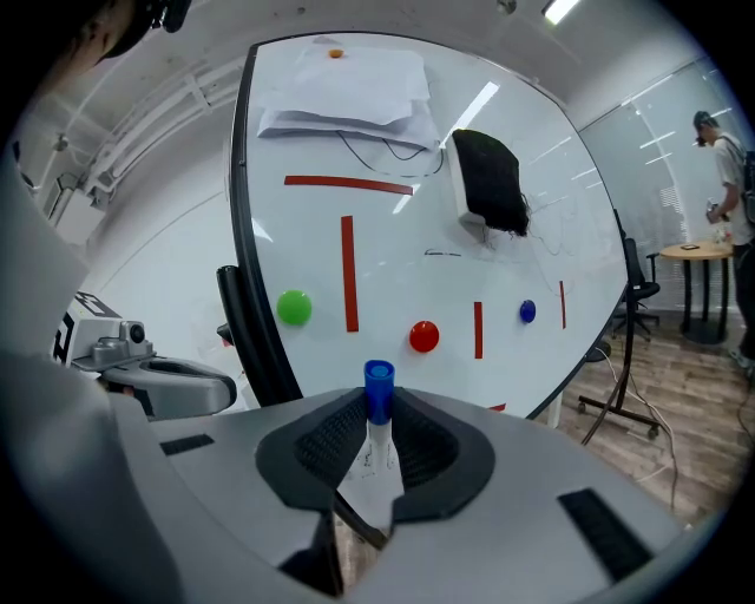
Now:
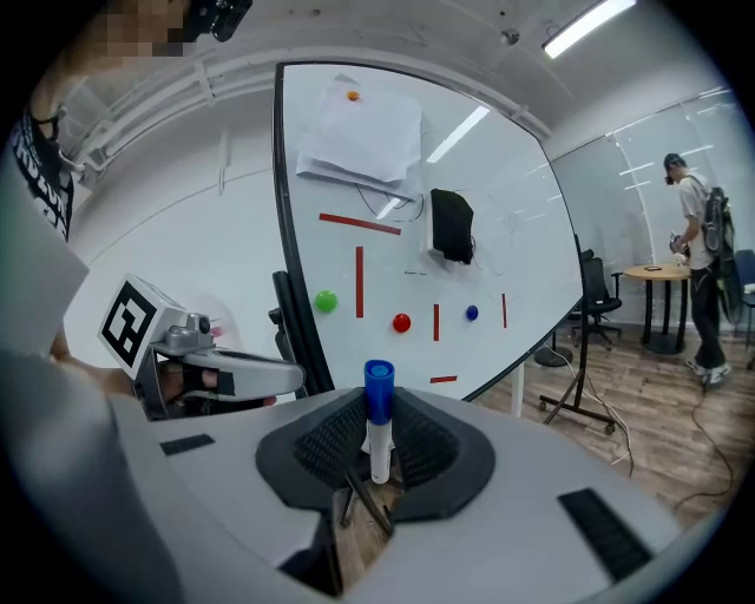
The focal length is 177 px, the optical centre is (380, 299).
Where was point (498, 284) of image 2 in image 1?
[557, 268]
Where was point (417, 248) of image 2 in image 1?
[441, 214]
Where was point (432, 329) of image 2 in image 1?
[473, 342]
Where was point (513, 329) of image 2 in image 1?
[572, 329]
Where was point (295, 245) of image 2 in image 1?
[249, 226]
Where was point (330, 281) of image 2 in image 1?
[304, 271]
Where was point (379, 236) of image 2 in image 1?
[378, 199]
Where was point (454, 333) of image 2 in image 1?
[504, 343]
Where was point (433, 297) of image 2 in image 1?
[473, 291]
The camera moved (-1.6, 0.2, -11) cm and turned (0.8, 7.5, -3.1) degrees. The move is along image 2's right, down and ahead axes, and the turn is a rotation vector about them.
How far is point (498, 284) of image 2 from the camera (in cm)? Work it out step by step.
In image 1: (557, 268)
Lens distortion: too large to triangulate
Depth by eye ≈ 36.1 cm
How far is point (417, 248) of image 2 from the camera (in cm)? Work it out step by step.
In image 1: (441, 214)
Lens distortion: too large to triangulate
Depth by eye ≈ 29.3 cm
